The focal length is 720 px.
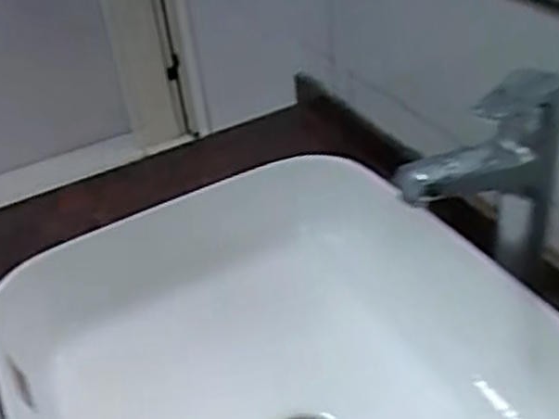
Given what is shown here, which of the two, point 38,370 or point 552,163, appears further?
point 38,370

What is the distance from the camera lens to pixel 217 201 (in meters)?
0.747

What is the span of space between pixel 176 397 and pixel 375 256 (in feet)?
0.887

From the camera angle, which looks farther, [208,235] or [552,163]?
[208,235]

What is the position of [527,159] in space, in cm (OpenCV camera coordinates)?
(19.8, -4.0, 57.1)

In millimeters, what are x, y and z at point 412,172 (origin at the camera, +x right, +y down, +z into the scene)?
(100, -28, 544)

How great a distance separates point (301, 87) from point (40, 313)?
73.7 centimetres

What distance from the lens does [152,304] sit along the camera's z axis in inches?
30.31

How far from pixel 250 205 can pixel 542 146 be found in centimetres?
29.7

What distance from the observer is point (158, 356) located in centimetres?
78.5

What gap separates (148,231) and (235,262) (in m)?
0.100

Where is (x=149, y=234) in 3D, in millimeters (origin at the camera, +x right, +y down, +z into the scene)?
(-131, 26, 736)

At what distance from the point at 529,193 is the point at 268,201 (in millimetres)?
262

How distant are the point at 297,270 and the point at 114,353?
209 mm

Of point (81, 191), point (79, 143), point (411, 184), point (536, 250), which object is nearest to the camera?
point (411, 184)

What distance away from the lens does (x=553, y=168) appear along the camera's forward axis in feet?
1.949

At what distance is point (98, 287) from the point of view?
73.1 centimetres

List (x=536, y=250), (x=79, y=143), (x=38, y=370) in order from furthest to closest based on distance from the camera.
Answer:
(x=79, y=143) > (x=38, y=370) > (x=536, y=250)

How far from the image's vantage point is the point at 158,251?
0.752 meters

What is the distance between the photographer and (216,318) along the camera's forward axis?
79.1 centimetres

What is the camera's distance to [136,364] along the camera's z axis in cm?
77.5

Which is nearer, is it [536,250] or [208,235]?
[536,250]

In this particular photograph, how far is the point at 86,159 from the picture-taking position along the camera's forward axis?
8.720 feet
